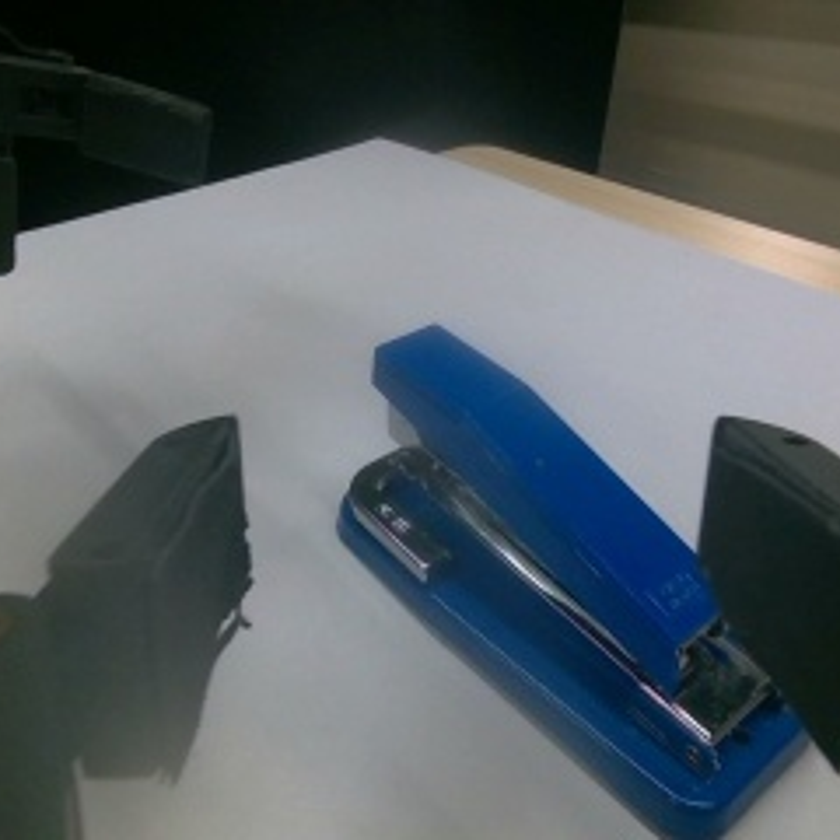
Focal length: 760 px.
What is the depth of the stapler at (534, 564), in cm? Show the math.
Physical size ≈ 12.0 cm
Edge pixels: (413, 443), (759, 789)
Size in the image = √((759 − 413)² + (789 − 443)²) = 489 px
Distance = focal length × physical size ÷ size in the image = 760 × 12.0 ÷ 489 = 18.7 cm
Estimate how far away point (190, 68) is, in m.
0.807
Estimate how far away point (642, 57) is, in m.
1.381
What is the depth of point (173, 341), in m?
0.338
